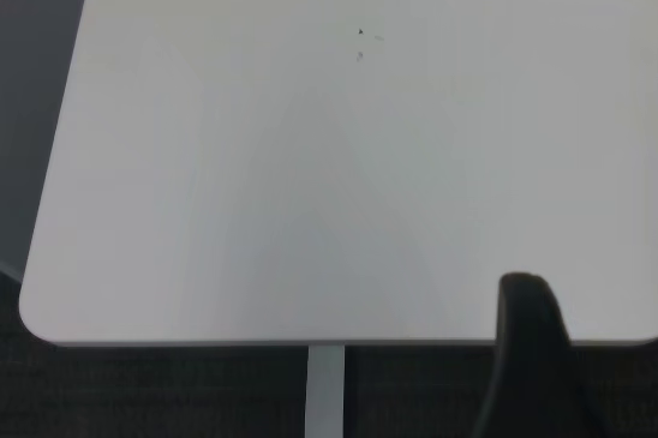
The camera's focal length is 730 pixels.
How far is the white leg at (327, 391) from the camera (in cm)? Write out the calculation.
Actual size: about 6.4 cm
Endpoints: (306, 391), (344, 391)
Size in the image = 344 - 306 = 38 px
Distance from the camera = focal length * actual size / size in the image = 730 * 6.4 / 38 = 122.9 cm
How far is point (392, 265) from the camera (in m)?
0.481
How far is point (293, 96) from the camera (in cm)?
54.1
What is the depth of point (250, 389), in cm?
129.8
